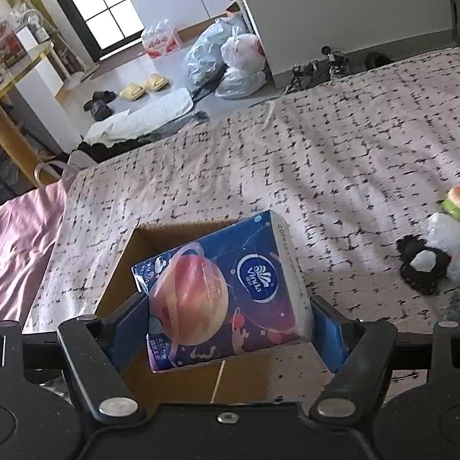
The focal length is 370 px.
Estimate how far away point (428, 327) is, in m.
0.283
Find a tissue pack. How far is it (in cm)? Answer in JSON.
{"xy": [223, 292], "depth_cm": 11.9}
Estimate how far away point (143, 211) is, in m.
0.566
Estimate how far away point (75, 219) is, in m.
0.640
